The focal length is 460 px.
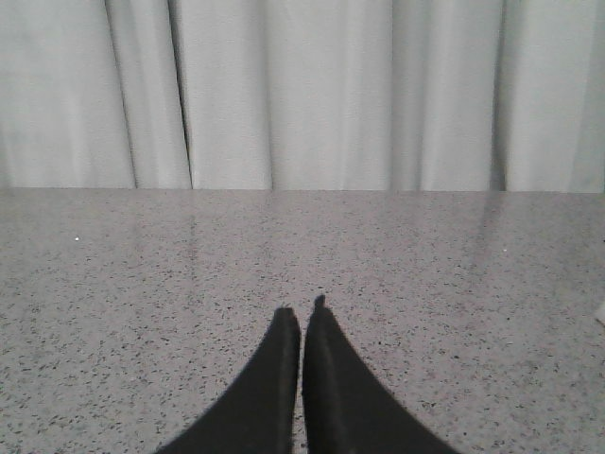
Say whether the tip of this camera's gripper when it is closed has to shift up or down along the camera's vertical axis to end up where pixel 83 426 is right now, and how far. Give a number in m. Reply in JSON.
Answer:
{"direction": "down", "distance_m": 0.072}

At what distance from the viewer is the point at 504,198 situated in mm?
583

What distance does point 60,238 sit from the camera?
0.452 m

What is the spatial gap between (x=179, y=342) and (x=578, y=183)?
21.70 inches

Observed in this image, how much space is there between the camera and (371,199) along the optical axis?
0.572m

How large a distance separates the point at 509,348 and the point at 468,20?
413 millimetres

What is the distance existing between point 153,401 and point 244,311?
9.4 centimetres

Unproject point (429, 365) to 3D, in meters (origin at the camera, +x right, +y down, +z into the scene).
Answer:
(0.073, 0.090, 0.270)

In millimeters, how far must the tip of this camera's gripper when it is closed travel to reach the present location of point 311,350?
24

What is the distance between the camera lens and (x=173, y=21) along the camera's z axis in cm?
55.9

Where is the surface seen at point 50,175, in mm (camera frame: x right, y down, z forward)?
(-328, -42, 611)

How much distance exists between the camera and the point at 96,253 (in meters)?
0.421

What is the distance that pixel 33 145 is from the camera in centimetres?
59.9

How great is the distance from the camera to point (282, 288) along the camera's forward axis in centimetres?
35.7

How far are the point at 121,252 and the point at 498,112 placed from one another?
0.491 metres

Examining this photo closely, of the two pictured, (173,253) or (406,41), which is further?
(406,41)

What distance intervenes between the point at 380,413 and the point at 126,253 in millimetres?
389

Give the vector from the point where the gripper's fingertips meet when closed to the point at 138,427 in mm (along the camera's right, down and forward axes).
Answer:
(-79, 72, 110)

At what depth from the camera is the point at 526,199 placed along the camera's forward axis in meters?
0.580

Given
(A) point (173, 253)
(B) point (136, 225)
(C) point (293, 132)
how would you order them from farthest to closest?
(C) point (293, 132), (B) point (136, 225), (A) point (173, 253)

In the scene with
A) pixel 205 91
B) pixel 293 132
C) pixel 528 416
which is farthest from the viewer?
pixel 293 132

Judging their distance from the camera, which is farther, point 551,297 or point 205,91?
point 205,91

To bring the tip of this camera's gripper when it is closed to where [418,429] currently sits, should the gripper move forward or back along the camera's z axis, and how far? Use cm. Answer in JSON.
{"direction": "back", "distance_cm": 5.0}

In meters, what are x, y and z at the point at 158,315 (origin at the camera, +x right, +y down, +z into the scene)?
(-0.099, 0.073, 0.321)

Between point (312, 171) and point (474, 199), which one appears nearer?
point (474, 199)

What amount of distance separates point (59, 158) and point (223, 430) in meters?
0.623

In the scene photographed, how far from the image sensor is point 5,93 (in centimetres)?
57.8
